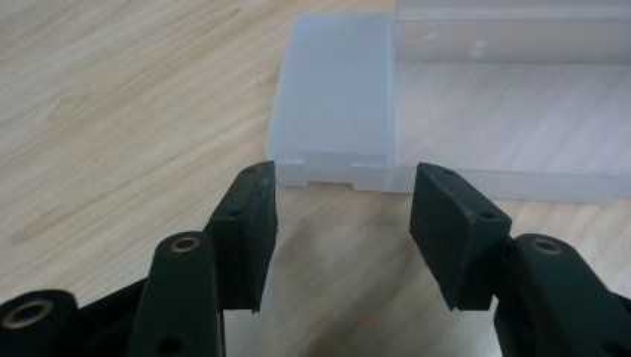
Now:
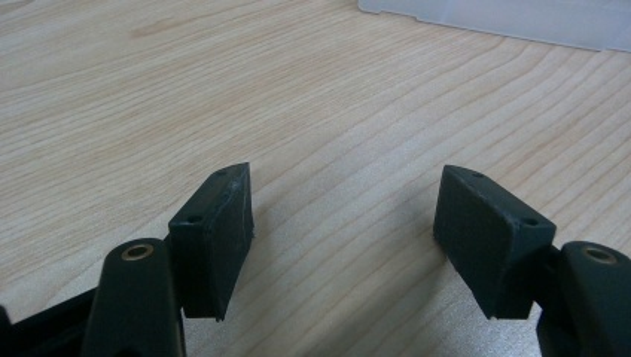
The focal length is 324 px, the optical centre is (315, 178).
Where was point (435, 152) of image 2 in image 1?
out of view
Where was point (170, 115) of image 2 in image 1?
out of view
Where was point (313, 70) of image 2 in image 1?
hidden
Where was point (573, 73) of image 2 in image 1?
hidden
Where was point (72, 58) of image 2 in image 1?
out of view
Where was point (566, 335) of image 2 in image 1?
on the gripper
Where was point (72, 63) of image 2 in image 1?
out of view
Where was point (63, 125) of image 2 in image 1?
out of view
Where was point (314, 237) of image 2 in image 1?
out of view
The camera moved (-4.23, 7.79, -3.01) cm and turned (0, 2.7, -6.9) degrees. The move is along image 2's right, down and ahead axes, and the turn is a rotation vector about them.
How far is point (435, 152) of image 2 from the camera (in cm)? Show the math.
Same point in image 1: out of view, so can't triangulate
Estimated depth ≈ 12.3 cm
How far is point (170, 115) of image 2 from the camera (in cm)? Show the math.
Same point in image 1: out of view, so can't triangulate
Estimated depth ≈ 13.2 cm
